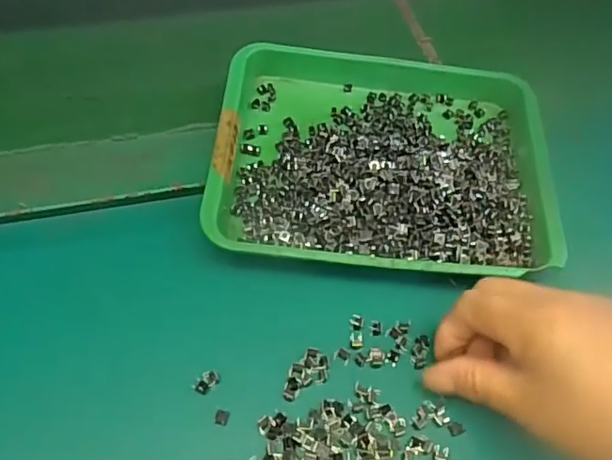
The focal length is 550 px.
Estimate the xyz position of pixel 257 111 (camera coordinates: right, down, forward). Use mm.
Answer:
(-34, -84, 387)

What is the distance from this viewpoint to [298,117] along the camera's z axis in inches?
15.17

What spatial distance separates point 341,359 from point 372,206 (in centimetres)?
9.2

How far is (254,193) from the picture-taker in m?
0.349

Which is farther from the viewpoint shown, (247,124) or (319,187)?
(247,124)

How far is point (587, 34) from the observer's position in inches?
65.56

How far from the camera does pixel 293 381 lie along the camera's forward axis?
0.949 ft

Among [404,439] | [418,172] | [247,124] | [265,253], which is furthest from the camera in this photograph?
[247,124]

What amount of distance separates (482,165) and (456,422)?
0.169 m

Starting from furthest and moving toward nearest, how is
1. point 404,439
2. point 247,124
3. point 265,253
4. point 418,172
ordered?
point 247,124 > point 418,172 > point 265,253 > point 404,439

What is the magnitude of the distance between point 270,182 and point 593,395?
0.215 metres

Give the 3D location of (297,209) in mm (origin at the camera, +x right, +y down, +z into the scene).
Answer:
(-6, -13, 339)

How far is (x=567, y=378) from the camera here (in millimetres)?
224

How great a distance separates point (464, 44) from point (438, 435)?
1.760 meters

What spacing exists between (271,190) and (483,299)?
5.87 inches

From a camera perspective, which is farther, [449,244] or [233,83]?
[233,83]

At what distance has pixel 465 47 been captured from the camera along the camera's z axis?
1.810m

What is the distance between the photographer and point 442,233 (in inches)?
12.76

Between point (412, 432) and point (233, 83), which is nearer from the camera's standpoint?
point (412, 432)

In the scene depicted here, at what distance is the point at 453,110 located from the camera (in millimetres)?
399

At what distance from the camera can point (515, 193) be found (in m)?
0.354

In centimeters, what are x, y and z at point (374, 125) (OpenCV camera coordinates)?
(4.8, -7.3, 38.1)

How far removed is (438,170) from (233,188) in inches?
5.18
